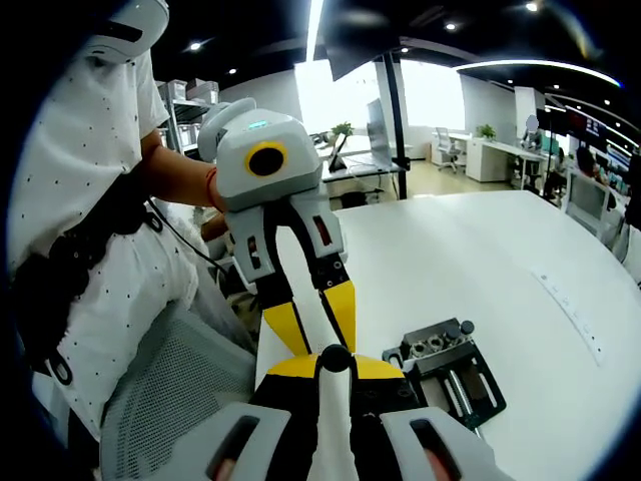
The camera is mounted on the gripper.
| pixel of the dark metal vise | 445,365 |
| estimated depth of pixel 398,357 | 10.0 inches |
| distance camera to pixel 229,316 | 14.8 inches |
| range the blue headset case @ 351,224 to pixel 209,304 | Not in frame |
